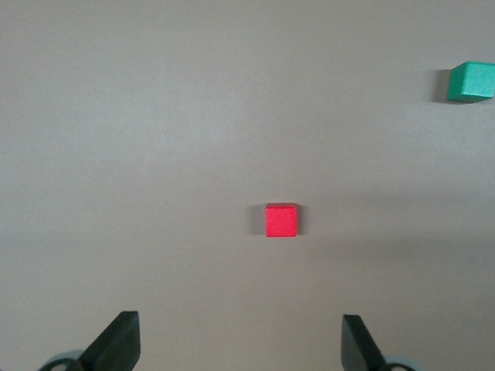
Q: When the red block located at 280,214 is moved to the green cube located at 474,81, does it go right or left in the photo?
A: right
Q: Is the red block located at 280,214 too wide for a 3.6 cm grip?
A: yes
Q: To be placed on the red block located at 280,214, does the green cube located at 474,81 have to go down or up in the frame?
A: down
